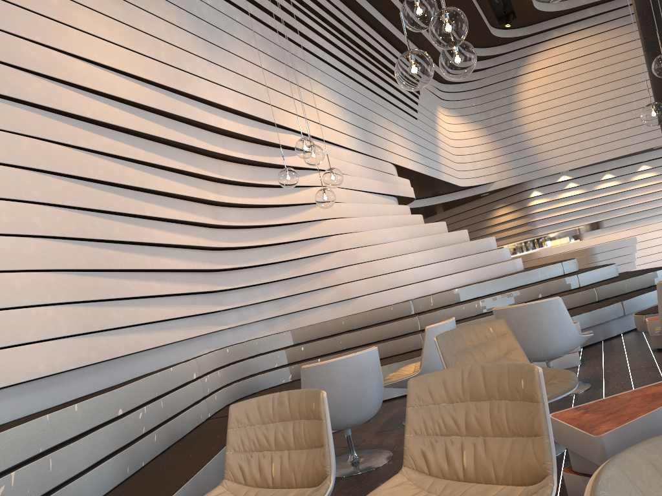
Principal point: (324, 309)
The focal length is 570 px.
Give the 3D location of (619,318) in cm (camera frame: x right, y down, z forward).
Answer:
(326, 9, 630)

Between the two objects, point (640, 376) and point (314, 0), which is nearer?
point (640, 376)

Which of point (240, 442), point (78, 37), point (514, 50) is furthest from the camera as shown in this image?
point (514, 50)

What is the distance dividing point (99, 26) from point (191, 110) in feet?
2.93

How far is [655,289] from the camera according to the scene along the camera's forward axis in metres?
6.61

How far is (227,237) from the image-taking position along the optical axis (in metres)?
5.20

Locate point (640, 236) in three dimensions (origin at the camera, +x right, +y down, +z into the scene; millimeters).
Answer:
(7679, -1786, 13824)

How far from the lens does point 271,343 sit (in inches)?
235

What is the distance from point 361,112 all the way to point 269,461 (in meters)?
6.17

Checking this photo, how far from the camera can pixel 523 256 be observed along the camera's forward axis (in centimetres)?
1415

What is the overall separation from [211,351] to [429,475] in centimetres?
353

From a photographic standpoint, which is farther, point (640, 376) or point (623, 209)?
point (623, 209)

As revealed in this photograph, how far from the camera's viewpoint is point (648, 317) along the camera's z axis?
504 cm

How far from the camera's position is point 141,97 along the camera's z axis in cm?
385

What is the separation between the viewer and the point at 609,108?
12.5 meters

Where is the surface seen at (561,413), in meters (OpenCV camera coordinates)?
(1.10, 0.48, 2.64)

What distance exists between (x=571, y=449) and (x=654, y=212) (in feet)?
44.4

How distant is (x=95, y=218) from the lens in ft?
11.3

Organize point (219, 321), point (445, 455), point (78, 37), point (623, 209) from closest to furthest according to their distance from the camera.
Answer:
point (445, 455) < point (78, 37) < point (219, 321) < point (623, 209)

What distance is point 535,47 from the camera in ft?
41.6

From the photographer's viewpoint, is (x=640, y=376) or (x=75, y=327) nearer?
(x=75, y=327)

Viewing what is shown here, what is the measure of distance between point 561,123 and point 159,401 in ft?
39.0

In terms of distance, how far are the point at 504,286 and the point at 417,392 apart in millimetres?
5023
